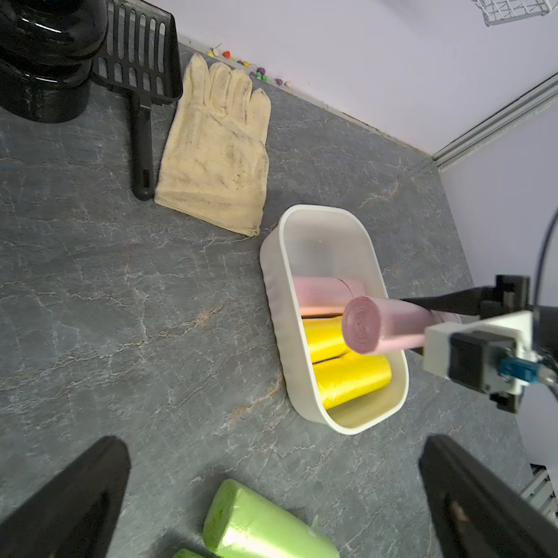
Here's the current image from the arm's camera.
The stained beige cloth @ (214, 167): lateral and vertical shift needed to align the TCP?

Go 6.8 cm to the left and 2.4 cm up.

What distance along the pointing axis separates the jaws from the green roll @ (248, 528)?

8.1 cm forward.

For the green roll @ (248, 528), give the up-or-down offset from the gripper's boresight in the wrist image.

20.4 cm down.

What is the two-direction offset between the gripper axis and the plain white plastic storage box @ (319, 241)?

The in-plane displacement from the gripper axis to the plain white plastic storage box @ (319, 241) amounts to 7.7 cm to the right and 8.0 cm down.

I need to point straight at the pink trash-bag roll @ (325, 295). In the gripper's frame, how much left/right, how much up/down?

The in-plane displacement from the gripper axis to the pink trash-bag roll @ (325, 295) amounts to 7.1 cm to the right and 10.6 cm down.

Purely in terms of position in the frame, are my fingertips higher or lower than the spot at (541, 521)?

In the frame, the fingertips appear higher than the spot at (541, 521).

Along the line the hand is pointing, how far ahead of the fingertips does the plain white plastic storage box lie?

Estimated 37.7 cm.

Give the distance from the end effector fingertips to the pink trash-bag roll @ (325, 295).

My estimate: 29.8 cm.

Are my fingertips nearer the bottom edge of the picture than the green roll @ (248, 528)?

No.

